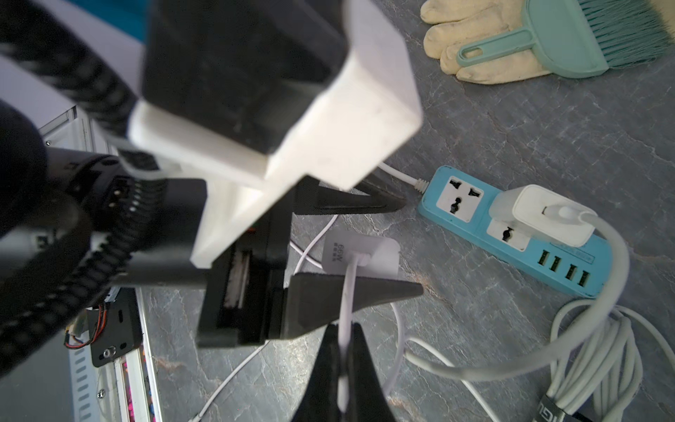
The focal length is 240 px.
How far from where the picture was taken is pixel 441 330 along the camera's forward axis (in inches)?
9.25

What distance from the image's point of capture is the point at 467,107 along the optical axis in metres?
0.268

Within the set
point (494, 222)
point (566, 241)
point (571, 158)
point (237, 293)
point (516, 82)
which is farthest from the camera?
point (516, 82)

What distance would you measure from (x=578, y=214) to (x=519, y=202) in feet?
0.099

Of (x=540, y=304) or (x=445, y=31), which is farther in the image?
(x=445, y=31)

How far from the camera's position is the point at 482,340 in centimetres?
22.5

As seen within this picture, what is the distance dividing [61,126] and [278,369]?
533mm

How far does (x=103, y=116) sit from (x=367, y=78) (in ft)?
0.194

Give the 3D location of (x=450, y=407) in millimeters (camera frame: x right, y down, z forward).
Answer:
(107, 175, 222)

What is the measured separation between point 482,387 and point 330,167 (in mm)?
270

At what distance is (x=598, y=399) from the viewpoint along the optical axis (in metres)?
0.193

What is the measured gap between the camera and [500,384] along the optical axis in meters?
0.217

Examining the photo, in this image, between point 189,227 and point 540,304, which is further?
point 540,304

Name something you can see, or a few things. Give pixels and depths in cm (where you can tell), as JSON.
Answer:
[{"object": "thin white cable", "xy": [347, 299]}, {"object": "blue power strip", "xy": [470, 228], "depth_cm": 21.9}, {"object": "white charger brick", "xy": [373, 252]}]

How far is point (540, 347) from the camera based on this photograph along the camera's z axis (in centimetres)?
21.4

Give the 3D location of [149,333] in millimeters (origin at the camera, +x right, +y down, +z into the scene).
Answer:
(-245, 153, 308)

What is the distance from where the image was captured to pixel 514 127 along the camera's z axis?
0.253 m

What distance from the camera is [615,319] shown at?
0.207 metres
